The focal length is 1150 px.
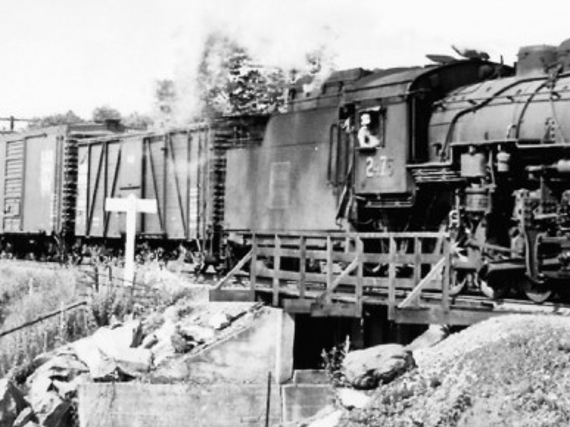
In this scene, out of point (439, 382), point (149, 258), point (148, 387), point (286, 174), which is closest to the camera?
point (439, 382)

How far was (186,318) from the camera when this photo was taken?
19955mm

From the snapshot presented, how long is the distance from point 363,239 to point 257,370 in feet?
8.83

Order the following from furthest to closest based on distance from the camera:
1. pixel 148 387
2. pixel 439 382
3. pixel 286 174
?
pixel 286 174 > pixel 148 387 > pixel 439 382

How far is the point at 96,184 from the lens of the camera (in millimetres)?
31045

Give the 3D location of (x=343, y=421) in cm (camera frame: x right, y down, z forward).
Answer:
(76, 265, 1481)

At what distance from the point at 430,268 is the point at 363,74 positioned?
3994 millimetres

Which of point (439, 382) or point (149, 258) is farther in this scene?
point (149, 258)

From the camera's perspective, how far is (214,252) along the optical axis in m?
25.9

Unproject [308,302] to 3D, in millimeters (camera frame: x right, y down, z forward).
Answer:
(386, 1424, 18587)

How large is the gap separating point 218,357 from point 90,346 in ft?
10.5

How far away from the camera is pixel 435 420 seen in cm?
1360

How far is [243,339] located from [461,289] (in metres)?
3.83

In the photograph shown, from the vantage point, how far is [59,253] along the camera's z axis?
32.5 m

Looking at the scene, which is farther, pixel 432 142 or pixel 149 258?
pixel 149 258

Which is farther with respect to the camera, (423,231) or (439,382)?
(423,231)

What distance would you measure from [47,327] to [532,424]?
519 inches

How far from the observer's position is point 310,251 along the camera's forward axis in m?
19.5

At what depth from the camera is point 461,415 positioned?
13403 mm

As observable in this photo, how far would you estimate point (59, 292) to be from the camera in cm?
2553

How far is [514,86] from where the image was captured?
16.9 m

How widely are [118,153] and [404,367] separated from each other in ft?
53.2

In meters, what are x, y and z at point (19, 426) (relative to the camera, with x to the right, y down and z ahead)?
(-4.12, 3.30, 18.24)
